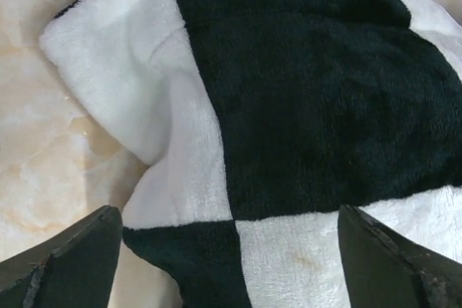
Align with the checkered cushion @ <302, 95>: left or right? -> From what I can see, right.
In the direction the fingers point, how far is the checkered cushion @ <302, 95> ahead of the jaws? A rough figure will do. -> It's 7 cm.
